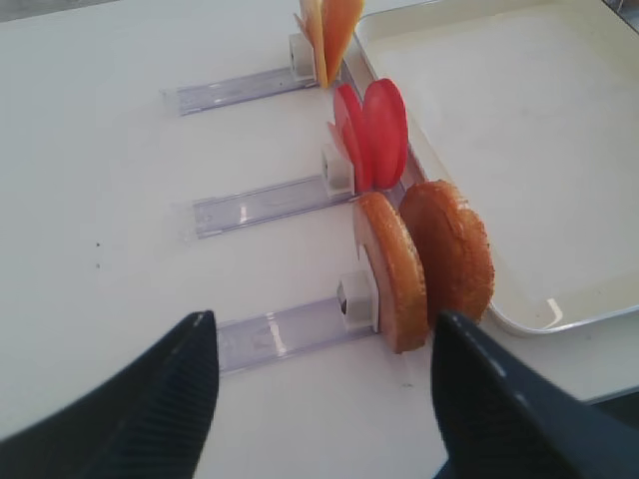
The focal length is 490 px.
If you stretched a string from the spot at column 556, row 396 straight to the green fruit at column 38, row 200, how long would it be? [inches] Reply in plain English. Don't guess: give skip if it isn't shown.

skip

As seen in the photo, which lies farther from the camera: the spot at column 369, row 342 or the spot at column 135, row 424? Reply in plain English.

Between the spot at column 369, row 342 and the spot at column 135, row 424, the greater distance from the camera belongs to the spot at column 369, row 342.

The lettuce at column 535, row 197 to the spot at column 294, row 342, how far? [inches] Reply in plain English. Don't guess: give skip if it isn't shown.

skip

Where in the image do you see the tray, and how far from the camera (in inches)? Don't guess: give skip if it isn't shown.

column 518, row 139, 16.6in

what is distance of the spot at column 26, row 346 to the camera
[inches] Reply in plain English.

In this image, the depth of the spot at column 26, row 346 is roughly 13.4in.

